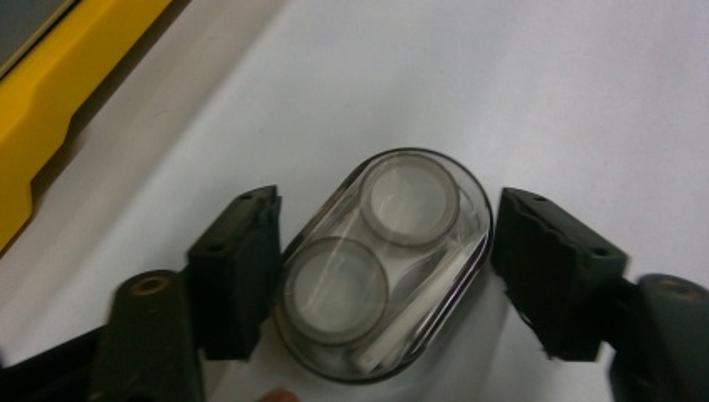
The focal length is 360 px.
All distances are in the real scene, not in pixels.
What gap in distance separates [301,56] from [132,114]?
0.064m

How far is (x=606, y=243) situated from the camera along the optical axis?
0.066m

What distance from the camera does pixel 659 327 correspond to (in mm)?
52

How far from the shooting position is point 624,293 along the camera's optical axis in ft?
0.206

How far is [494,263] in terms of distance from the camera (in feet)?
0.333

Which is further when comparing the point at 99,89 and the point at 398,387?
the point at 99,89

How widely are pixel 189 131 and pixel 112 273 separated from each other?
0.051 meters

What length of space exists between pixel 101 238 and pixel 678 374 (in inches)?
5.40

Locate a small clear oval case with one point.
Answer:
(377,268)

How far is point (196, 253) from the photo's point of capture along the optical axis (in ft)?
0.217

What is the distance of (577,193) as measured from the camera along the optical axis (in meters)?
0.111

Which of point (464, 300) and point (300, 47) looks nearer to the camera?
point (464, 300)

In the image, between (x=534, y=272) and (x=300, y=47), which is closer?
(x=534, y=272)

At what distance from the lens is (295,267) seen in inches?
3.47

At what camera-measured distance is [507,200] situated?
8.5 centimetres

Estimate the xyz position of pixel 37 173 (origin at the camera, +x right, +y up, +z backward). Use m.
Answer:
(-0.107, 0.009, -0.122)

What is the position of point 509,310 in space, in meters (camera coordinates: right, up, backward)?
(0.042, -0.030, -0.099)

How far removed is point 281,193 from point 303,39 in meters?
0.064
